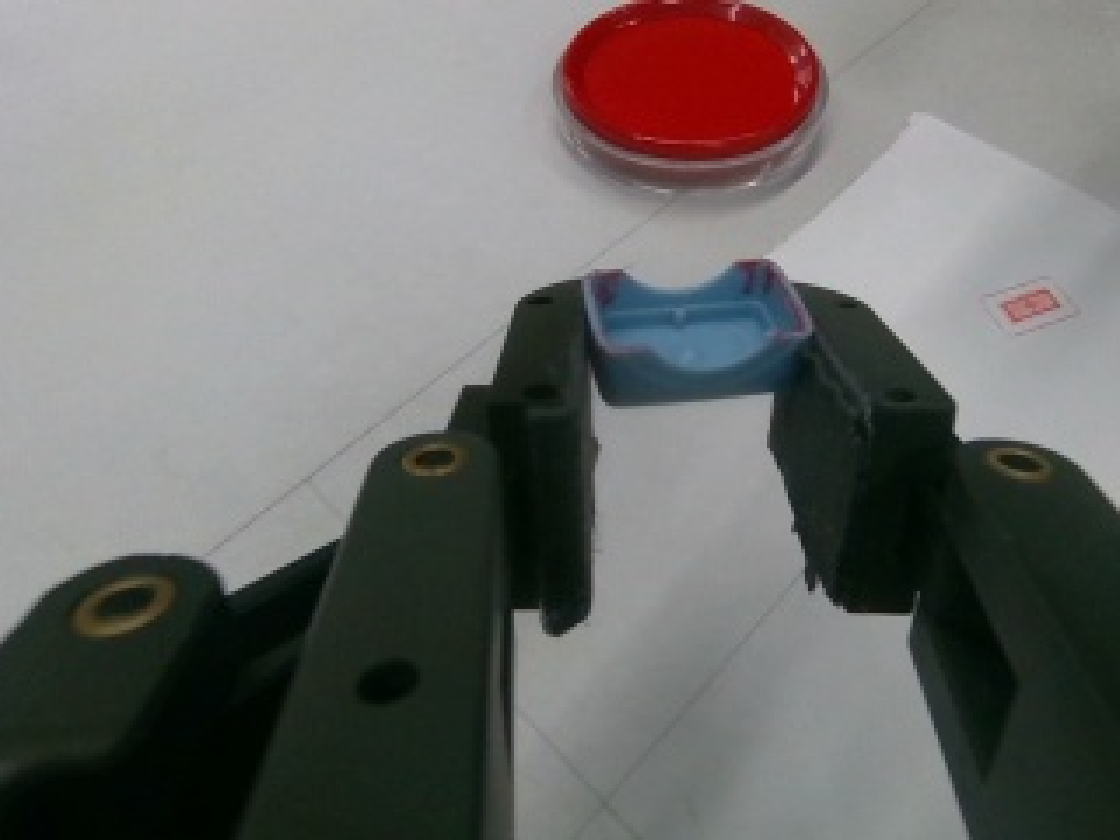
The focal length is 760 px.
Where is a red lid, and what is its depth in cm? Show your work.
Position in the image: (691, 78)
Edges: (561, 80), (820, 80)
Span in the image = 820 - 561 = 259 px
Physical span ≈ 7.5 cm
Depth = focal length · physical span / span in the image = 760 · 7.5 / 259 = 22.0 cm
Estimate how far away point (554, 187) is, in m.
0.216
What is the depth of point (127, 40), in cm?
25.7
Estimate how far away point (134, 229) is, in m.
0.208
